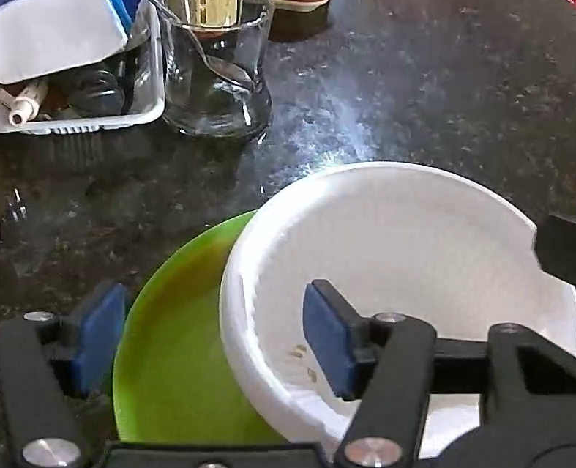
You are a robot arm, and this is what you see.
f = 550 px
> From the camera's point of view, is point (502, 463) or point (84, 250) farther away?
point (84, 250)
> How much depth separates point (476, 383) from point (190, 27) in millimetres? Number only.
230
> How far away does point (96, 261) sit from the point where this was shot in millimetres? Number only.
283
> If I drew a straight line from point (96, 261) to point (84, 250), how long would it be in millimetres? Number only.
12
